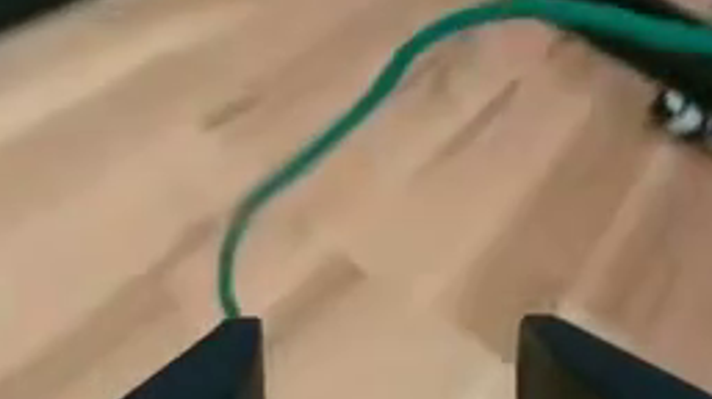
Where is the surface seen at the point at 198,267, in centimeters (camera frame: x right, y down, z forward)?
(-6.2, 2.7, 34.7)

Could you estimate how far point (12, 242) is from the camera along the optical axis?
12.88 inches

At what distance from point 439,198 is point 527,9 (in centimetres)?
19.8

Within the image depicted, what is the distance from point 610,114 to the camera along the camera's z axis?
528 mm

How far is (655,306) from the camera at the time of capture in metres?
0.42

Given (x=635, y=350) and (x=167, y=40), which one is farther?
(x=167, y=40)

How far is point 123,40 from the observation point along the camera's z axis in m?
0.44

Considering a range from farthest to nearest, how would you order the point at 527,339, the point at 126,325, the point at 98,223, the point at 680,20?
the point at 680,20 → the point at 98,223 → the point at 126,325 → the point at 527,339

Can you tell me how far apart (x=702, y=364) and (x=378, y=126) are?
0.601 feet

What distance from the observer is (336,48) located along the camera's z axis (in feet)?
1.60

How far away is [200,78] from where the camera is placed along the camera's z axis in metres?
0.43

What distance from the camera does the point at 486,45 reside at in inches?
21.30

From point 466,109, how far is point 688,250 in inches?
5.18

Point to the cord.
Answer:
(245, 217)

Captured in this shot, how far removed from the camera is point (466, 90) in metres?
0.50

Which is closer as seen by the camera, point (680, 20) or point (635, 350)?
point (635, 350)

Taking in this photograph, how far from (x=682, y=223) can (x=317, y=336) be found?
8.92 inches

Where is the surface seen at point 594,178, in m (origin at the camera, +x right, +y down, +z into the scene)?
(0.122, -0.011, 0.476)
